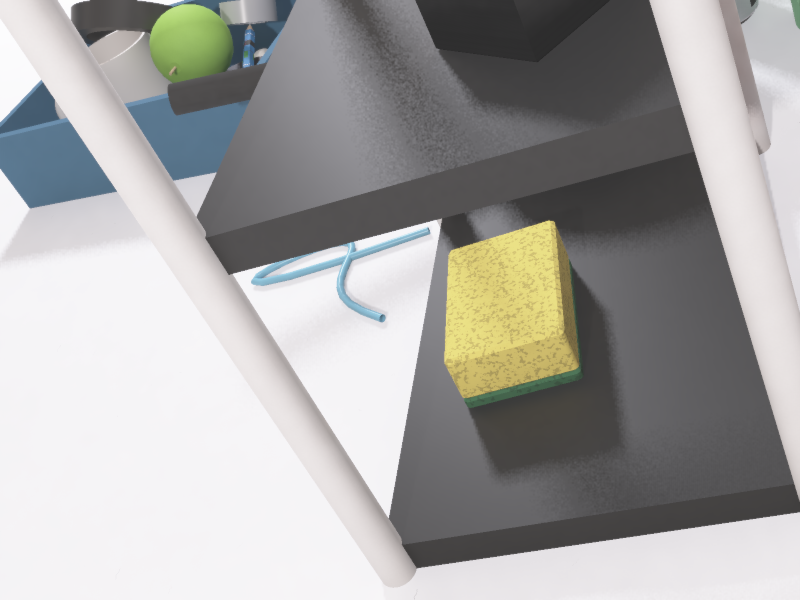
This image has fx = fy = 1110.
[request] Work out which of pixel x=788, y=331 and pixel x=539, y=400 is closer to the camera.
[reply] pixel x=788, y=331
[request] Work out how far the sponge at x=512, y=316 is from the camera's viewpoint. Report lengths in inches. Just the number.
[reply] 21
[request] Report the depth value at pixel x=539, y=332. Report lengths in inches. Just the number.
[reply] 20
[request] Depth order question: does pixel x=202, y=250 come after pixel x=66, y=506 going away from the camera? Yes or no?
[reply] No
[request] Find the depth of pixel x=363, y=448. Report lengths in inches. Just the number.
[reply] 23
